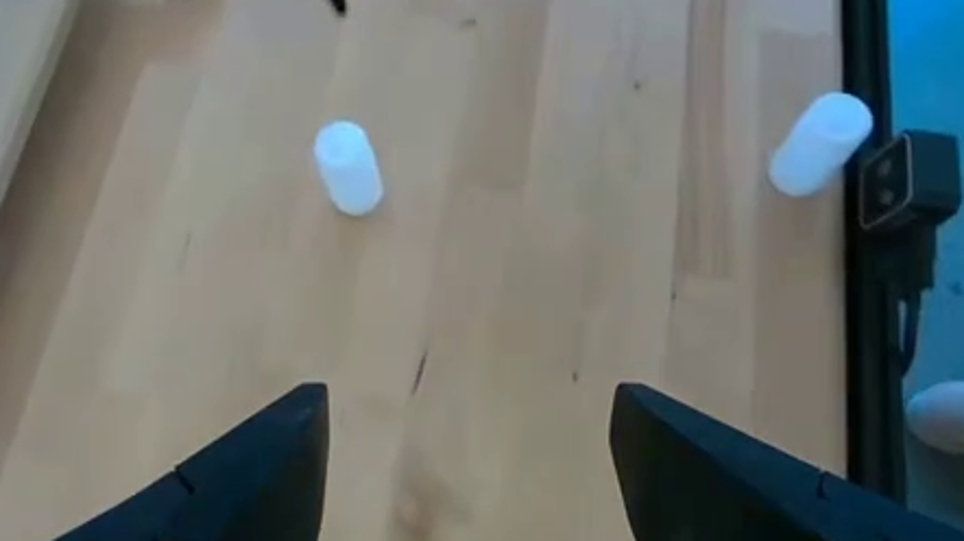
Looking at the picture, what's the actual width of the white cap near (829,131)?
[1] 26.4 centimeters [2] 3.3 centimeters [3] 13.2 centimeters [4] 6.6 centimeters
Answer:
2
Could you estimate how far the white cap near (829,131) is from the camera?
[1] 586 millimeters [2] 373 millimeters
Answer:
2
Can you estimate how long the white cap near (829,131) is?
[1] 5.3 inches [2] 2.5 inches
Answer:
2
